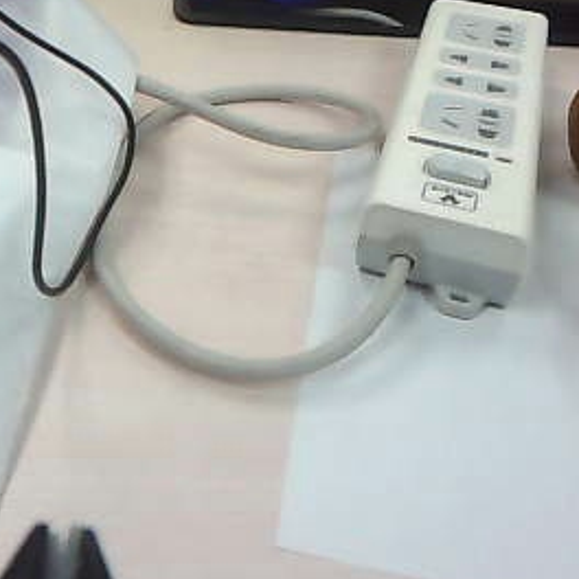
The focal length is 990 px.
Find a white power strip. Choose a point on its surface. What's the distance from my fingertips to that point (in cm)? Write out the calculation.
Where the fingertips would meet: at (61, 544), depth ≈ 9.5 cm
White power strip: at (455, 180), depth ≈ 35.6 cm
Forward = object depth - fingertip depth = 35.6 - 9.5 = 26.1 cm
Right of the fingertips ≈ 11.5 cm
Down from the fingertips ≈ -2.5 cm
Straight-line distance = √(forward² + right² + down²) = √(26.1² + 11.5² + (-2.5)²) = 28.6 cm
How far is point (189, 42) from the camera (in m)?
0.524
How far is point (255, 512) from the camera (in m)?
0.274
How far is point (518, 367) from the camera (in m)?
0.327
